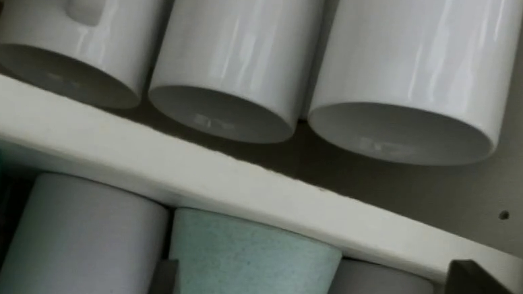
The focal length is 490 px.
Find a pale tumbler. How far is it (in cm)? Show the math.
Pixel: (408, 105)
Opposite edges: (327, 42), (510, 75)
Apparent span = √((510 − 327)² + (75 − 42)²) = 186 px
Actual span ≈ 9.2 cm
Depth = focal length × actual span ÷ apparent span = 490 × 9.2 ÷ 186 = 24.2 cm
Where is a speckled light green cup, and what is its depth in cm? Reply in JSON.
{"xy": [255, 269], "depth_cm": 21.5}
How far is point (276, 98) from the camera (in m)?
0.293
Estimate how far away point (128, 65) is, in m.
0.290
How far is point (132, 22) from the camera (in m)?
0.289
